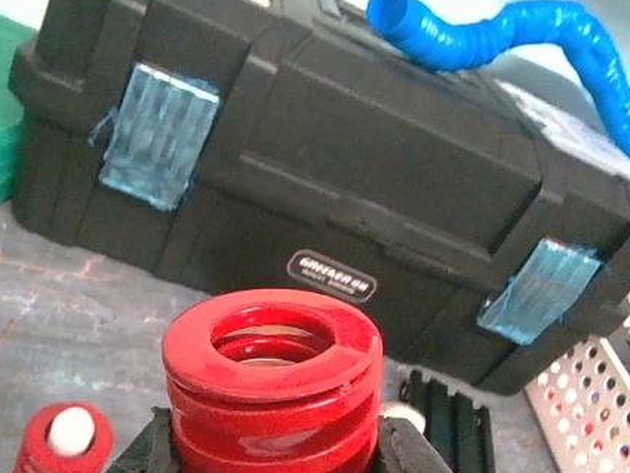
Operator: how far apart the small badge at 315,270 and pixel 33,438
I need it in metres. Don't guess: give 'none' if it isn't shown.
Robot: ~0.225 m
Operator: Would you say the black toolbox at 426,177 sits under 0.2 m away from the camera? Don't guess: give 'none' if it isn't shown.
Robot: No
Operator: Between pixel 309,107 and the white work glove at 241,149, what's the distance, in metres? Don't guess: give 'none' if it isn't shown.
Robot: none
